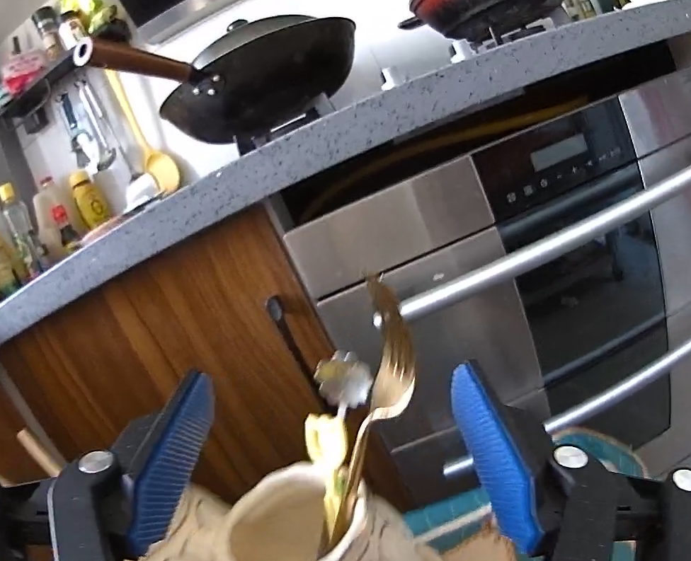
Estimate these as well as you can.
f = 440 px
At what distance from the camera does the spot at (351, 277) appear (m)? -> 0.435 m
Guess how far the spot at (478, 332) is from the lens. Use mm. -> 452 mm
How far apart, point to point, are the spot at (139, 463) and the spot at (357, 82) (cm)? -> 95.3 cm
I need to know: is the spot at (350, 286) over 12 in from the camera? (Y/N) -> Y
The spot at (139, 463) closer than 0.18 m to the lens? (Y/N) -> Y
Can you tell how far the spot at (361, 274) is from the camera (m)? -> 0.434 m
